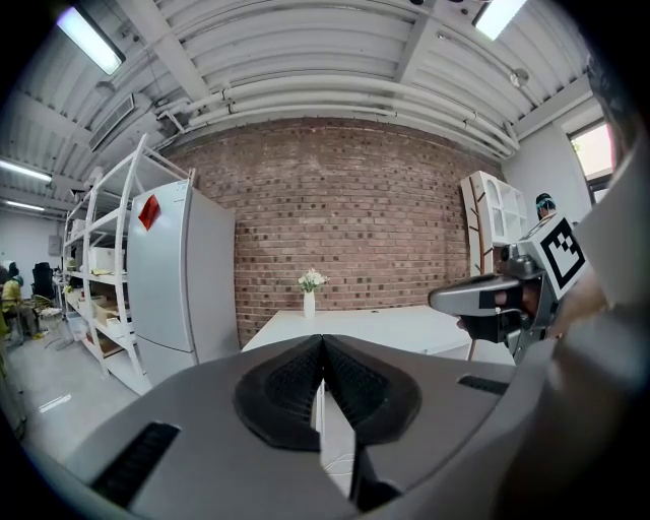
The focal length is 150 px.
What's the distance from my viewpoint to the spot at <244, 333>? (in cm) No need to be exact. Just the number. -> 116
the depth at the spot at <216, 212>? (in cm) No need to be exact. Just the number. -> 85
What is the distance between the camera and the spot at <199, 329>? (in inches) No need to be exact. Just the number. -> 26
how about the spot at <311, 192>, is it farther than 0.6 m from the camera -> yes
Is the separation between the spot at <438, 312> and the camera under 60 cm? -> no
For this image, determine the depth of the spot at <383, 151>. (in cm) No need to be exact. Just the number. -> 122
